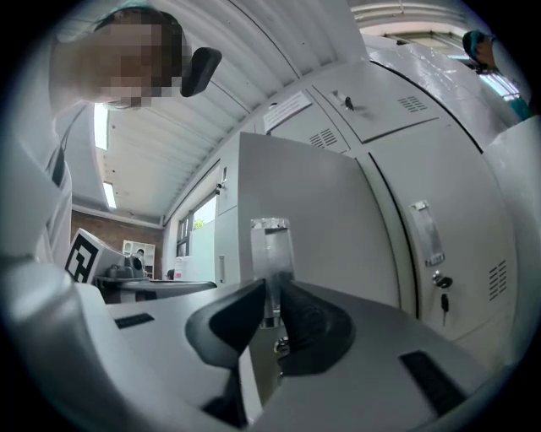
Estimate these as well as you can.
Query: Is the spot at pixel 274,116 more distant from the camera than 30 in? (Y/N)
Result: N.
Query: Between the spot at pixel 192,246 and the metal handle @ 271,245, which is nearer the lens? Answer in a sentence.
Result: Weighing the metal handle @ 271,245 against the spot at pixel 192,246 for camera distance, the nearer is the metal handle @ 271,245.
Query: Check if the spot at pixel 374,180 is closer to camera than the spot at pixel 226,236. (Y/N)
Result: Y.
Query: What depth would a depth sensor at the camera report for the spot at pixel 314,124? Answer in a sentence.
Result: The scene depth at the spot at pixel 314,124 is 13.3 in.
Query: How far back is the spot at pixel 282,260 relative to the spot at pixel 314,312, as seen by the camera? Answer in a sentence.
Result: The front-to-back separation from the spot at pixel 314,312 back to the spot at pixel 282,260 is 2.2 in.
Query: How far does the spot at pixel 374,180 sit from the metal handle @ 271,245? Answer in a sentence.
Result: Measured in 3D, the distance from the metal handle @ 271,245 to the spot at pixel 374,180 is 9.9 in.
